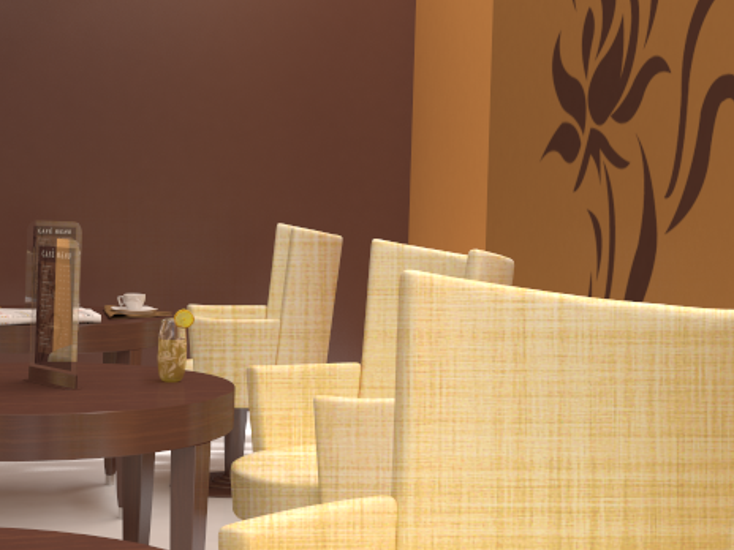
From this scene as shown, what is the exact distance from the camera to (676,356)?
1985mm

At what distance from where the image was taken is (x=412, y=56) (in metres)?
6.85

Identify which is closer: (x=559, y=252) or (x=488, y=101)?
(x=559, y=252)

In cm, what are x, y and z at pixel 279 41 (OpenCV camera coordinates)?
(-42, -112, 673)

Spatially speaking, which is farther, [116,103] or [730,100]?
[116,103]

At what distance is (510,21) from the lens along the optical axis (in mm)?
5107

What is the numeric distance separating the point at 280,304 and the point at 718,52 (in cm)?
291

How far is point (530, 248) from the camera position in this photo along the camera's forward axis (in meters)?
4.80

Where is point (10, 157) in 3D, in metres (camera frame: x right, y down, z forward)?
(-1.61, -0.54, 6.50)

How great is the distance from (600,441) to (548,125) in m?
2.65

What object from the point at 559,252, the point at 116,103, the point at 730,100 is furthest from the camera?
the point at 116,103

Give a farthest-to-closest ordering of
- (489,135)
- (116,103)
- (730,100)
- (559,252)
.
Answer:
(116,103) > (489,135) > (559,252) > (730,100)

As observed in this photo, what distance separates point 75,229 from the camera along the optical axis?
17.0ft

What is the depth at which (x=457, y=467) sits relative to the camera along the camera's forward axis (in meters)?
2.15

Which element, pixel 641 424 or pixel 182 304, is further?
pixel 182 304

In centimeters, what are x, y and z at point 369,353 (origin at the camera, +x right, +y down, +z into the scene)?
(1, 21, 387)

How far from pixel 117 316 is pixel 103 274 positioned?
1.59 metres

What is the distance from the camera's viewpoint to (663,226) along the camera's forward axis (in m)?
3.59

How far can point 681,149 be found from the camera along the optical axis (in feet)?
11.4

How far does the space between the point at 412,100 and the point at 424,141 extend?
378mm

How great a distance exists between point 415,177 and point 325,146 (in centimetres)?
46

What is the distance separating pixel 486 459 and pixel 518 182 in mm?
2903

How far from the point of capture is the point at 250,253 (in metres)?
6.77
